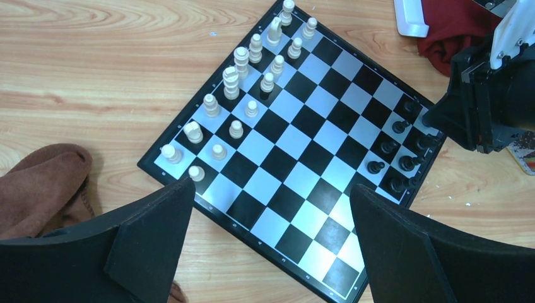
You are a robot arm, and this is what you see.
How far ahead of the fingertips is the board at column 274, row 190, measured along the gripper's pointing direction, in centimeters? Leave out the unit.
8.3

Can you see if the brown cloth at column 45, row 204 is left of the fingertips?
yes

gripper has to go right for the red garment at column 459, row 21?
yes

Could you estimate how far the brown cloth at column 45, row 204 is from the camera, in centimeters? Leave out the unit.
25.5

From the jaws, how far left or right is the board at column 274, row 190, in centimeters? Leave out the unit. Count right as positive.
0.1

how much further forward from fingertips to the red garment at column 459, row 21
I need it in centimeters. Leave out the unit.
26.3

